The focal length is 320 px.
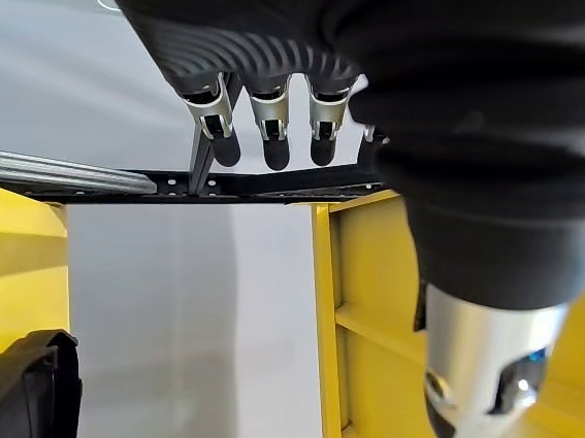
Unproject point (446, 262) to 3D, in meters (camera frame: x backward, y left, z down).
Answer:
(-0.067, -0.032, 0.009)

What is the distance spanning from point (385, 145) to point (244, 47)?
4.2 centimetres

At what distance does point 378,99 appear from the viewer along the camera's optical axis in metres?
0.066

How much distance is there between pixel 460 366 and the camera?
2.80 inches

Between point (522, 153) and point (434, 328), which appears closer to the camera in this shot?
point (522, 153)

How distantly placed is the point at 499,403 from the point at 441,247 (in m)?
0.038

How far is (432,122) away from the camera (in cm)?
5.8

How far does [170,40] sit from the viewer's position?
8.3 centimetres

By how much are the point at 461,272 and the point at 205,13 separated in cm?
7.6

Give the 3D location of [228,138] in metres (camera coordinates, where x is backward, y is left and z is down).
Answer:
(-0.180, 0.035, -0.044)

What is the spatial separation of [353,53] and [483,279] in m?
0.051

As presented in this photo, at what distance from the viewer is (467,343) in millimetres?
69

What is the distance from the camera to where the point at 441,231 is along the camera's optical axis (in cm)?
6.5

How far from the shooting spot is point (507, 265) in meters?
0.059

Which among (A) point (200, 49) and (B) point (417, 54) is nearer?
(B) point (417, 54)

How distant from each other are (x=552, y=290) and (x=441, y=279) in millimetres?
19

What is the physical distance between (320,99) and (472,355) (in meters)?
0.116

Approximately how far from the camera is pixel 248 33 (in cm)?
7.6

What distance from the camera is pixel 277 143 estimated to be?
22.4cm

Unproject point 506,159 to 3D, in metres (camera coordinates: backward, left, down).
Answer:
(-0.056, -0.036, -0.010)
